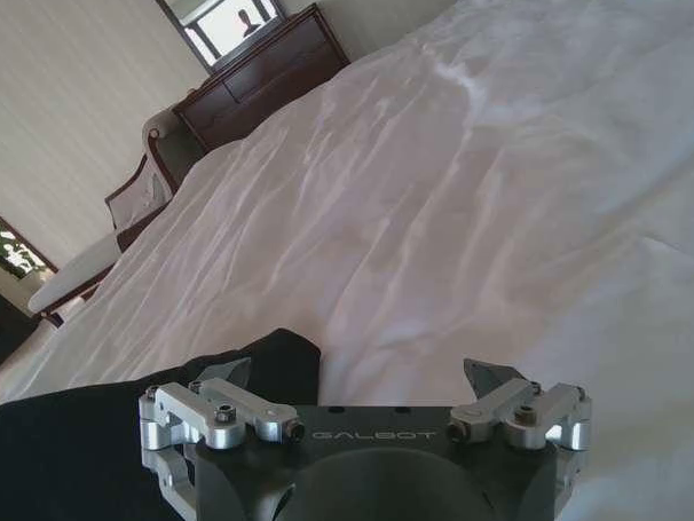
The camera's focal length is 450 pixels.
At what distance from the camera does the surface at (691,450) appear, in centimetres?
About 17.5 centimetres.

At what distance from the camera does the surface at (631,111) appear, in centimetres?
About 35.1 centimetres.

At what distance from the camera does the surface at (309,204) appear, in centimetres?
About 61.5 centimetres.

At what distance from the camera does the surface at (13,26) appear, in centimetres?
About 314.1 centimetres.

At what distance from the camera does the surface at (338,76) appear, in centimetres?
About 144.9 centimetres.

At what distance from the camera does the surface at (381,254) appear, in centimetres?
About 41.2 centimetres.

